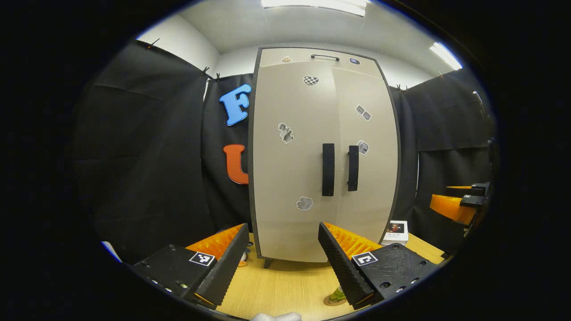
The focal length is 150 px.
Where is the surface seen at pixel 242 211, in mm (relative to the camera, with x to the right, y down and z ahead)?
(-349, 453, 1048)

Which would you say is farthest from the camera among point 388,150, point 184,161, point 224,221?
point 224,221

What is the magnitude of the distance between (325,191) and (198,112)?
1.04 meters

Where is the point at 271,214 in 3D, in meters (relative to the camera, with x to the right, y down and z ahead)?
(-0.046, 0.192, 0.426)

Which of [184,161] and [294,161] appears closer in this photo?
[294,161]

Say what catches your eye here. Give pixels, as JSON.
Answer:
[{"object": "light wooden tabletop", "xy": [290, 286]}, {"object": "round brown coaster", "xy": [332, 303]}]

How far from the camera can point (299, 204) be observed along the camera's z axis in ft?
1.35

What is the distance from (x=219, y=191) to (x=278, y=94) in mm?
939

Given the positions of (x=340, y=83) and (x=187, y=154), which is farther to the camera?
(x=187, y=154)

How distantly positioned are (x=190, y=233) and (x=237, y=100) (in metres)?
1.20

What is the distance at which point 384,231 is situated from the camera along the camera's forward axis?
0.40m

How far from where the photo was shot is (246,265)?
53.2cm

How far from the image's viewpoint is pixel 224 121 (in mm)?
1005

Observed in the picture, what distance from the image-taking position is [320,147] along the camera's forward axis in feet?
1.30

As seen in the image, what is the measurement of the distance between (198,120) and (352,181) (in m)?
1.07

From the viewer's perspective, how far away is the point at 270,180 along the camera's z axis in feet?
1.38

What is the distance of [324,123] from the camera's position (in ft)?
1.29

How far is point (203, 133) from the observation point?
0.97 metres
